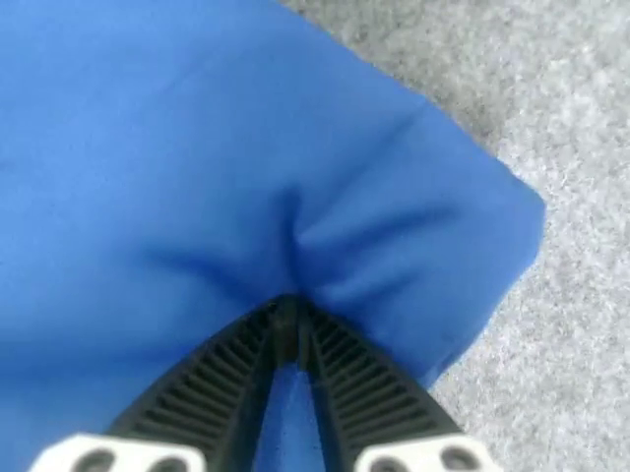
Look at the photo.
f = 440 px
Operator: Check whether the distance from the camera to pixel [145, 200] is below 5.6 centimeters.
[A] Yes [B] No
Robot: B
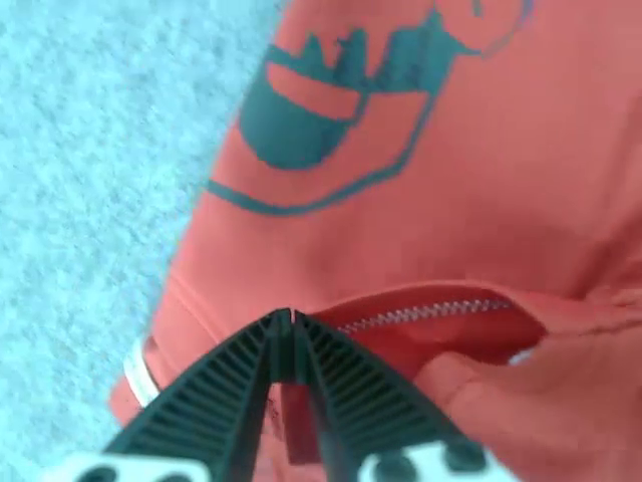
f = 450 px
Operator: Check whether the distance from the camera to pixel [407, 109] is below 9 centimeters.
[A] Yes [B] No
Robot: B
